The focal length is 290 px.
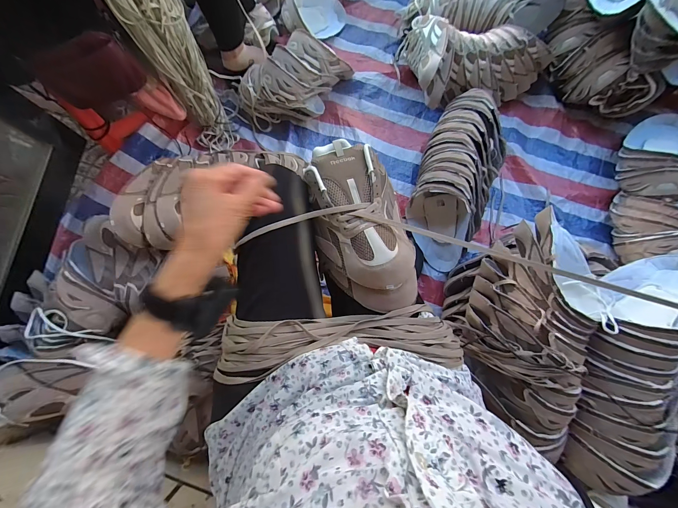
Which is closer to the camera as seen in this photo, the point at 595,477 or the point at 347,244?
the point at 347,244

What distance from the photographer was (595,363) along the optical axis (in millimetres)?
586

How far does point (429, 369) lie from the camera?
37.4 cm

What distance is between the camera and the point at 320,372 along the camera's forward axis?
337mm

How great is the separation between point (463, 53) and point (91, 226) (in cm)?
114.5

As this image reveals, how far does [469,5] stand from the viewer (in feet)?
3.132

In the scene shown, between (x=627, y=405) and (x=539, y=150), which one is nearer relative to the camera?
(x=627, y=405)

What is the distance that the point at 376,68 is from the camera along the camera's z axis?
1.032m

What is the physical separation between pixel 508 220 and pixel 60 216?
1.343 meters

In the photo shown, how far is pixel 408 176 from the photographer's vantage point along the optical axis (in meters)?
0.949

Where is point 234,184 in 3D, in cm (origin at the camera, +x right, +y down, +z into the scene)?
(-11.4, -7.5, 31.2)

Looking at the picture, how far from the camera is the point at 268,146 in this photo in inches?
37.17

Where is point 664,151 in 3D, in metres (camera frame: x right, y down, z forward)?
(1.051, -0.331, 0.921)

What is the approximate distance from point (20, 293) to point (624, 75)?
1771 millimetres

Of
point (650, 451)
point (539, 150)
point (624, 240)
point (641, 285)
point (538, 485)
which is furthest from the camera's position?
point (539, 150)

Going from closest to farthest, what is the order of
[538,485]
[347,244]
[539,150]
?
[538,485], [347,244], [539,150]

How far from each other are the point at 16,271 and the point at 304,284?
76.7 cm

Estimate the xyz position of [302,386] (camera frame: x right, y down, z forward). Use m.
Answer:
(-0.043, 0.156, 0.337)

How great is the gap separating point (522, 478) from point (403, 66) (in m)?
1.117

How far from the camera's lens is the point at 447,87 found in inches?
35.87

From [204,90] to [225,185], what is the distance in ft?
2.443

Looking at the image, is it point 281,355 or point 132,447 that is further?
point 281,355

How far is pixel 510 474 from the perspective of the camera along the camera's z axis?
0.224m
